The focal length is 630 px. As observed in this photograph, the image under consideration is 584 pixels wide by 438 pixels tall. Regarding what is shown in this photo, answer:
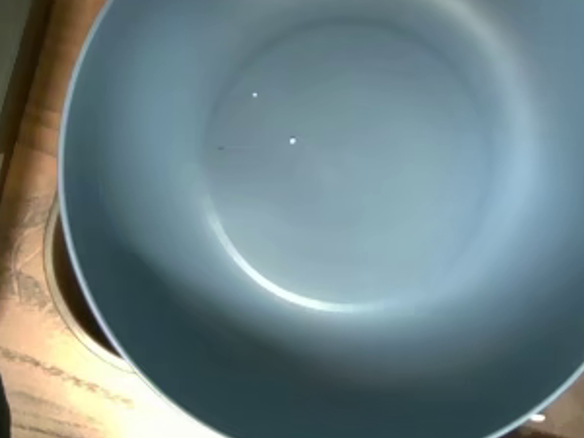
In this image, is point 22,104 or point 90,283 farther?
point 22,104

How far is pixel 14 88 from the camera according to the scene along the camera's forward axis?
23.1cm

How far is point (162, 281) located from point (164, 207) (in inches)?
1.08

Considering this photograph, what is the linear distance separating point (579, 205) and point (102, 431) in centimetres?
20.5

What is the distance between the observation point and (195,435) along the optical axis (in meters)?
0.264

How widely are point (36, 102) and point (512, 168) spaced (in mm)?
189

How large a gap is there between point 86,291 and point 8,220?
2.60 inches

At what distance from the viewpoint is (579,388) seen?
0.903 ft

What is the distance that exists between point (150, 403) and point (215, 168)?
0.324ft

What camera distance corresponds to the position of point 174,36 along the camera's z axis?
21.9cm

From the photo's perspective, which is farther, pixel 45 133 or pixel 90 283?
pixel 45 133

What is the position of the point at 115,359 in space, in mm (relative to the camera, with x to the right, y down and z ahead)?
(-70, 55, 256)

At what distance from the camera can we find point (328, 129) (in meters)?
0.248

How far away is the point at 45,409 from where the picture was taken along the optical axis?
257 millimetres

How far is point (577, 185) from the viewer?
9.25 inches

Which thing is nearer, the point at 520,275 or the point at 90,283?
the point at 90,283

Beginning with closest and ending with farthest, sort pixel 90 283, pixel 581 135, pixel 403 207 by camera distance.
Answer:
pixel 90 283 → pixel 581 135 → pixel 403 207

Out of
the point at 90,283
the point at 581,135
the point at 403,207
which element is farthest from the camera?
the point at 403,207

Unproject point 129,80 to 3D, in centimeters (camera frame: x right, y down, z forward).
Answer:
(-5.5, -4.7, 21.3)

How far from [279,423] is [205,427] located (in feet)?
0.091

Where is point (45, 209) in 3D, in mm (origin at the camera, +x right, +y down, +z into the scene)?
(-96, -4, 246)

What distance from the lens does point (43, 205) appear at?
24.6 cm

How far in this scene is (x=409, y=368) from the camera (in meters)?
0.249
